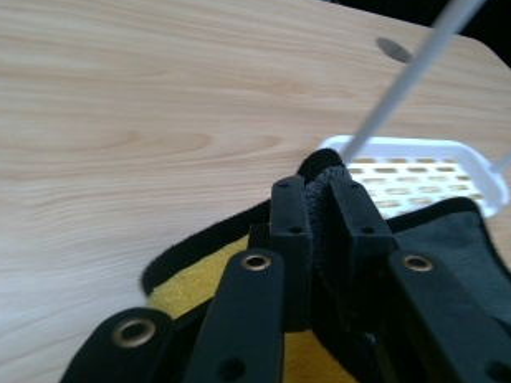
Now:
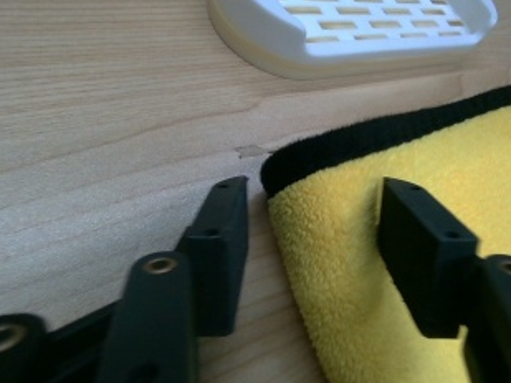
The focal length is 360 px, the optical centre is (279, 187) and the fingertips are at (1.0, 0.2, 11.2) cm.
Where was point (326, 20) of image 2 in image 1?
[378, 200]
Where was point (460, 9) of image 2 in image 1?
[480, 184]
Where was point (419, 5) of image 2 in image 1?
[447, 183]
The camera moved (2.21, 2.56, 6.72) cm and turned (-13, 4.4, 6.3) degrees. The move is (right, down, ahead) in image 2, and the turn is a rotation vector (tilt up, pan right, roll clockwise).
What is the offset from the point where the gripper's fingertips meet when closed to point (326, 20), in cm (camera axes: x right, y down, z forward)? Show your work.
Match in image 1: (378, 200)
Lens distortion: small
Corrected for the turn = (378, 200) rotated by (13, -4.4, -6.3) degrees = (347, 109)
Disparity in y = 109 − 20 = 89 px
Pixels from centre = 109 − 187 = -78 px
Depth = (focal length × move down − pixels from centre × move ahead) ÷ disparity = (360 × 2.56 − (-78) × 6.72) ÷ 89 = (921.6 − (-524.16)) ÷ 89 = 1445.76 ÷ 89 = 16.2 cm
Right of the camera = (x − centre x) × depth ÷ focal length = (326 − 279) × 16.2 ÷ 360 = 2.1 cm
Down from the camera = (y − centre y) × depth ÷ focal length = (20 − 187) × 16.2 ÷ 360 = -7.5 cm
From the fingertips = (right, down, depth) − fingertips = (2.1, -7.5, 16.2) − (1.0, 0.2, 11.2) = (1.1, -7.7, 5.0) cm
Between the fingers? no
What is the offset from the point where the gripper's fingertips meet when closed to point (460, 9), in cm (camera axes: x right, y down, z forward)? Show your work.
Match in image 1: (480, 184)
Lens distortion: small
Corrected for the turn = (480, 184) rotated by (13, -4.4, -6.3) degrees = (445, 82)
Disparity in y = 82 − 9 = 73 px
Pixels from centre = 82 − 187 = -105 px
Depth = (focal length × move down − pixels from centre × move ahead) ÷ disparity = (360 × 2.56 − (-105) × 6.72) ÷ 73 = (921.6 − (-705.6)) ÷ 73 = 1627.2 ÷ 73 = 22.3 cm
Right of the camera ≈ 11.3 cm
Down from the camera ≈ -11.2 cm
From the fingertips = (right, down, depth) − fingertips = (11.3, -11.2, 22.3) − (1.0, 0.2, 11.2) = (10.3, -11.4, 11.1) cm
Between the fingers? no
